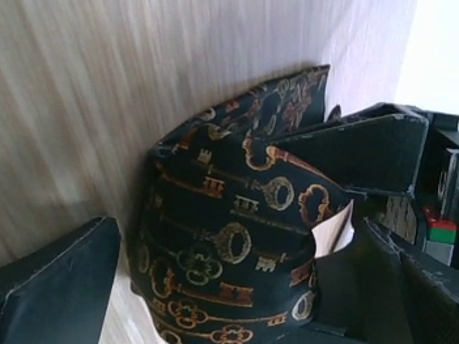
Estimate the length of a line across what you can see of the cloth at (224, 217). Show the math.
Real span ≈ 6.2 cm
Edges: (137, 232), (348, 198)
Span in the image = √((348 − 137)² + (232 − 198)²) = 214 px
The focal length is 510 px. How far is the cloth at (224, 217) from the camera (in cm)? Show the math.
Distance from the camera = focal length × real span / span in the image = 510 × 6.2 / 214 = 14.8 cm
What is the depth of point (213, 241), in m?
0.13
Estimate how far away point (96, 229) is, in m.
0.13
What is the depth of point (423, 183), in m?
0.17
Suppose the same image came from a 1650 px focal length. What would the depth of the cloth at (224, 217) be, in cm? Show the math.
Distance from the camera = focal length × real span / span in the image = 1650 × 6.2 / 214 = 47.8 cm
